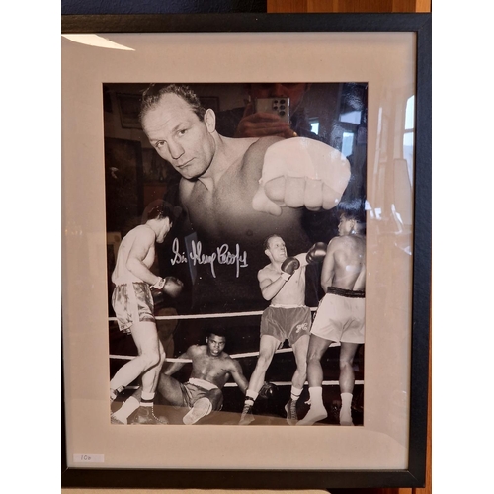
Query: How far off is the framed photograph at (247, 251) from the spot at (116, 136)?
a. 0.07 m
b. 0.19 m
c. 0.11 m
Result: b
Query: Work out how far the spot at (241, 316) is from the camera's viewpoint.
a. 0.79 m
b. 1.72 m
c. 3.76 m
d. 0.36 m
Result: a
Query: What is the depth value of the framed photograph at (247, 251)?
a. 0.42 m
b. 0.79 m
c. 0.22 m
d. 1.48 m
Result: b
Query: The spot at (218, 324) is how far from the spot at (241, 316) (metres)? No need to be exact.
Result: 0.03 m
Query: The spot at (334, 419) is how far from the camera?
a. 0.27 m
b. 0.16 m
c. 0.79 m
d. 0.47 m
Result: c
Query: What's the range from the camera to the spot at (116, 136)?
a. 1.28 m
b. 0.78 m
c. 3.41 m
d. 2.09 m
Result: b
Query: How far off is the spot at (218, 324) from whoever took this picture?
a. 1.24 m
b. 0.79 m
Result: b
